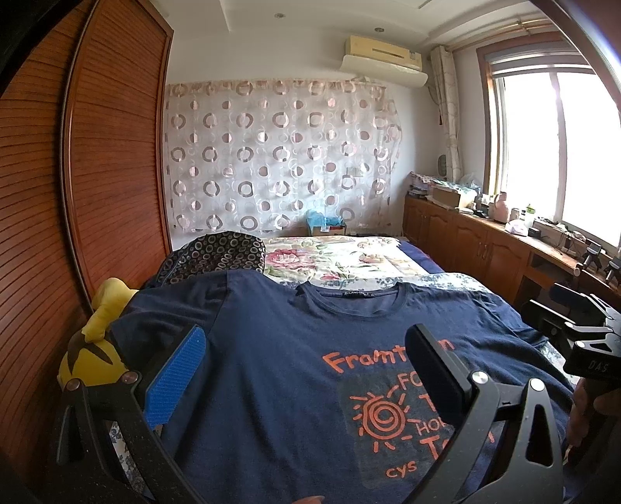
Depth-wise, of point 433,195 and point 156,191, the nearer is point 156,191.
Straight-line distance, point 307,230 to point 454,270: 1.34 meters.
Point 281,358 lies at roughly 0.27 meters from the camera.
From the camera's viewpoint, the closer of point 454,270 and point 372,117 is point 454,270.
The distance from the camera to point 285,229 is 2.19 meters.
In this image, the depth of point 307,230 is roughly 2.22 meters.
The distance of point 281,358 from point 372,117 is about 2.28 meters.
